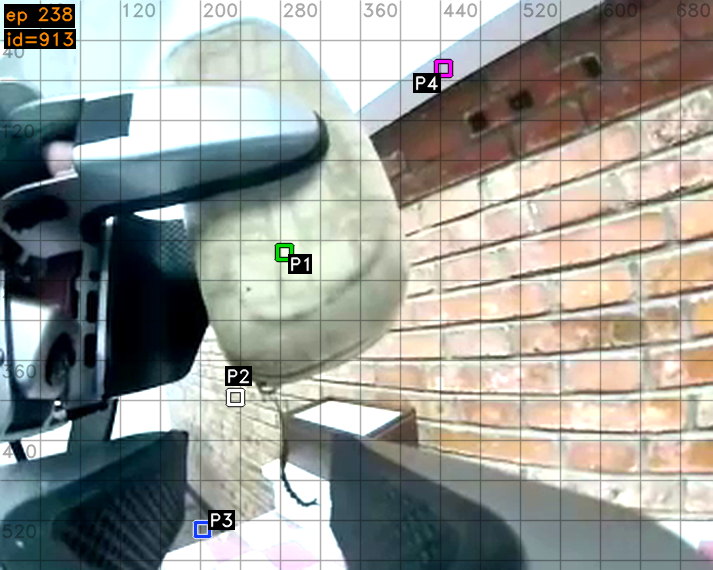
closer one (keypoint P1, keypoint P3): keypoint P1
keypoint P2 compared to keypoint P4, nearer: keypoint P4
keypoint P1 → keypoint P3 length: 2099 mm
